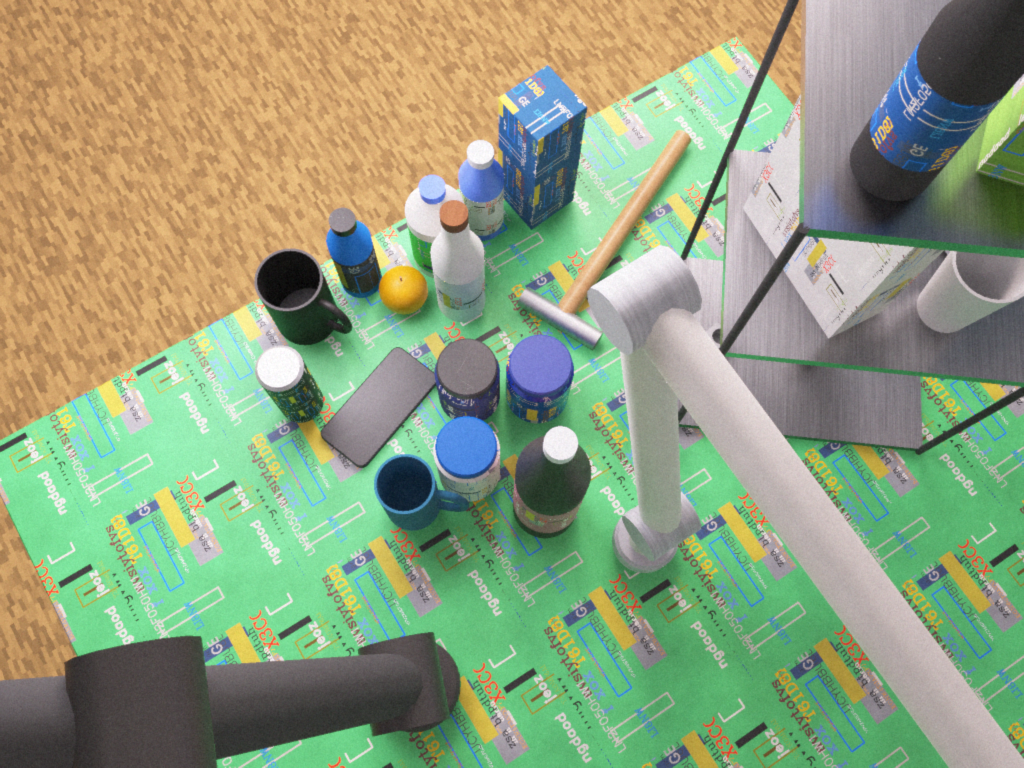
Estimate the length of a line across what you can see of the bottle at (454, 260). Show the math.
Real span ≈ 5.7 cm
Endpoints: (432, 262), (483, 259)
Span in the image = sqrt((483 - 432)^2 + (262 - 259)^2) = 51 px
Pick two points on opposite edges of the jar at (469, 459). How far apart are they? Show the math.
Real span ≈ 6.9 cm
Endpoints: (434, 459), (499, 459)
Span in the image = 499 - 434 = 65 px
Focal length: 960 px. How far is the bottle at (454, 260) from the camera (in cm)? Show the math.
Depth = focal length * real span / span in the image = 960 * 5.7 / 51 = 107.3 cm
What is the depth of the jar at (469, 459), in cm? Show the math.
Depth = focal length * real span / span in the image = 960 * 6.9 / 65 = 101.9 cm
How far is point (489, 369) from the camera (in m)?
1.066
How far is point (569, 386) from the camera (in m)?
1.078
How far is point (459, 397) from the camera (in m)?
1.064
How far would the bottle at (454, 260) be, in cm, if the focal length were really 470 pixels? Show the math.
Depth = focal length * real span / span in the image = 470 * 5.7 / 51 = 52.5 cm
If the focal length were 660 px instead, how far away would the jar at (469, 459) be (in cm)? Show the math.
Depth = focal length * real span / span in the image = 660 * 6.9 / 65 = 70.1 cm
